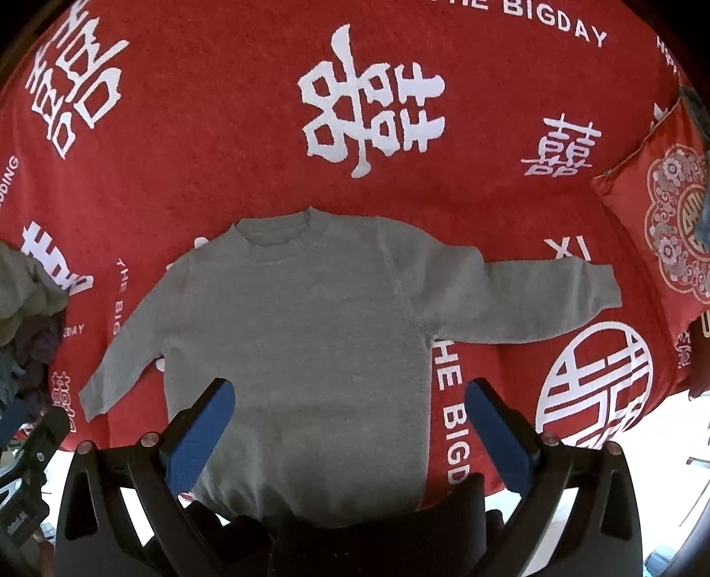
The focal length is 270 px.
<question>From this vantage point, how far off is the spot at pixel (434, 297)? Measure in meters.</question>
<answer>0.36 meters</answer>
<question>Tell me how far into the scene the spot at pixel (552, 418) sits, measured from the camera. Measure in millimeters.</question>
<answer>302 millimeters</answer>
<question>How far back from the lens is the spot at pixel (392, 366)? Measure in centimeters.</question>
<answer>34 centimeters</answer>
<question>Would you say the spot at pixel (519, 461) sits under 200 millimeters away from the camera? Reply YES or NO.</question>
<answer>YES</answer>
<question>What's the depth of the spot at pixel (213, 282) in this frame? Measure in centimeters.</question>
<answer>40 centimeters</answer>
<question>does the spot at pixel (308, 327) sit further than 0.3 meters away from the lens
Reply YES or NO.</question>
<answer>YES</answer>
